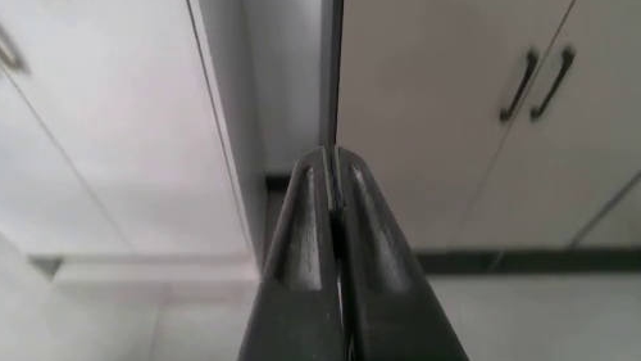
> how much further is the point at [536, 180] than the point at [177, 166] from the cam
Use centimeters. Just the number.
11.8
> Is distance camera to the point at [381, 143] smaller than 140 centimeters?
yep
> Which has the larger distance to the camera, the point at [535, 346] or the point at [80, 122]?
point at [535, 346]
